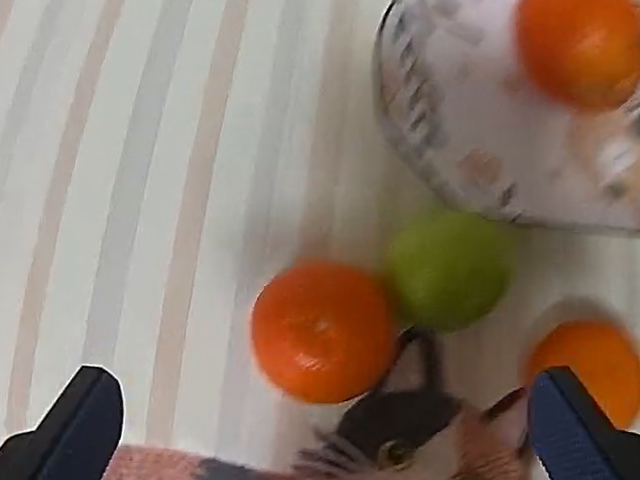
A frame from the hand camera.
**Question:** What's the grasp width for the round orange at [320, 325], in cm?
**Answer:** Roughly 6.1cm.

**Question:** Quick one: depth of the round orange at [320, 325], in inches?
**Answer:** Roughly 9.2in.

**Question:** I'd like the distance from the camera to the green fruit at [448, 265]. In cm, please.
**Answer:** Roughly 24.2cm.

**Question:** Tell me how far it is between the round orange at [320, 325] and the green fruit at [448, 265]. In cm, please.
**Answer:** Roughly 5.9cm.

